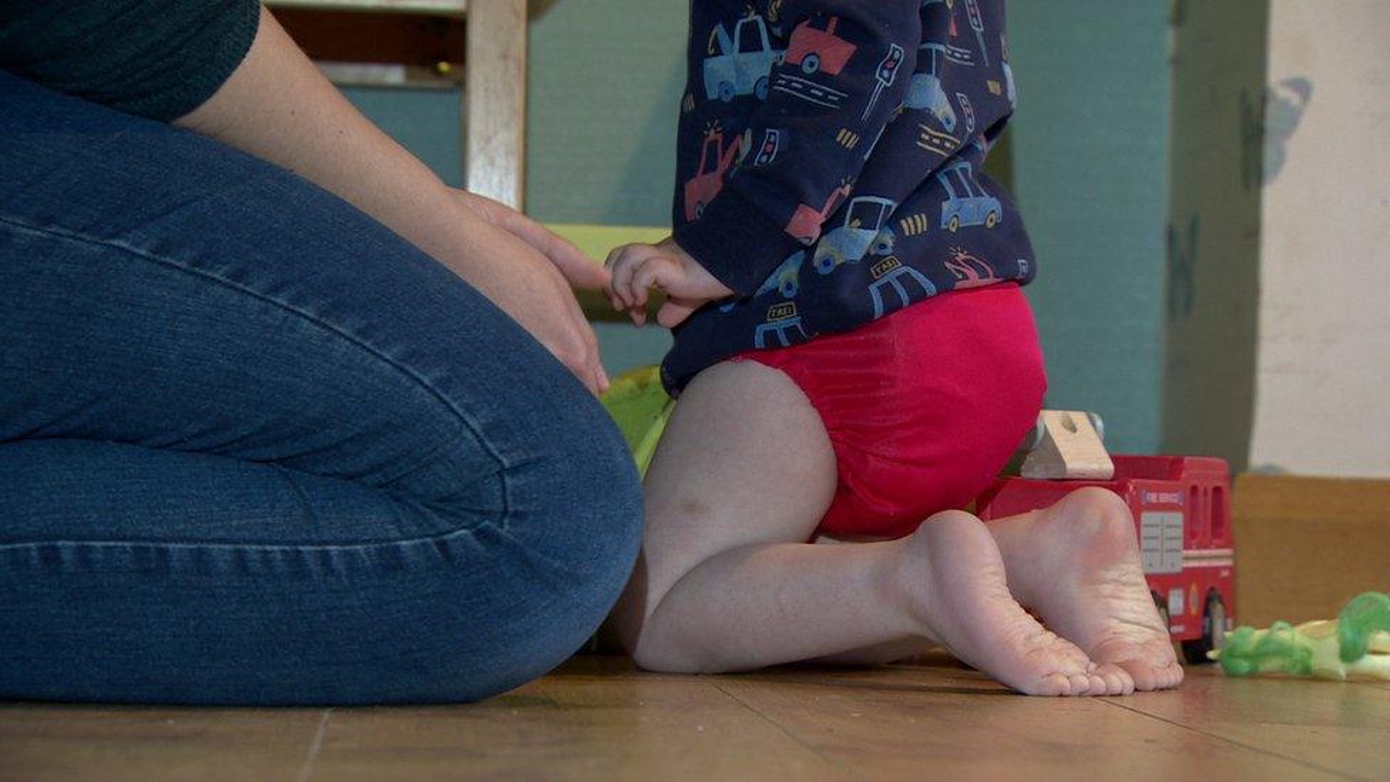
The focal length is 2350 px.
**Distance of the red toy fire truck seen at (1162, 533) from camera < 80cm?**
no

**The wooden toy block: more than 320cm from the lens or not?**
no

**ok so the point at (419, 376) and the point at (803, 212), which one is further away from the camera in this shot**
the point at (803, 212)

